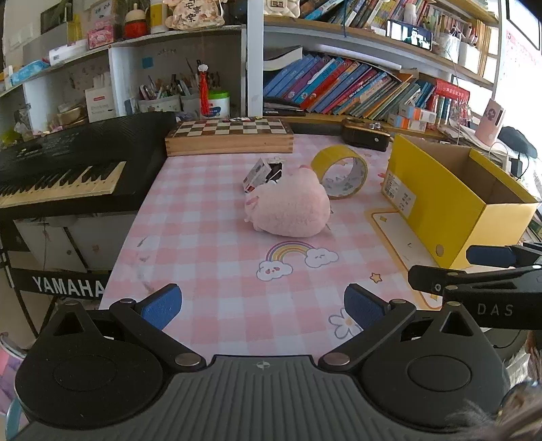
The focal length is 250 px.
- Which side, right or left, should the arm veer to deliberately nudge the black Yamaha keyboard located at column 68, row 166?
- left
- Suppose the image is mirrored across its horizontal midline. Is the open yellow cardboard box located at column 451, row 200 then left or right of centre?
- right
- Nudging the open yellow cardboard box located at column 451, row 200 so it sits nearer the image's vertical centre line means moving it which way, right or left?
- left
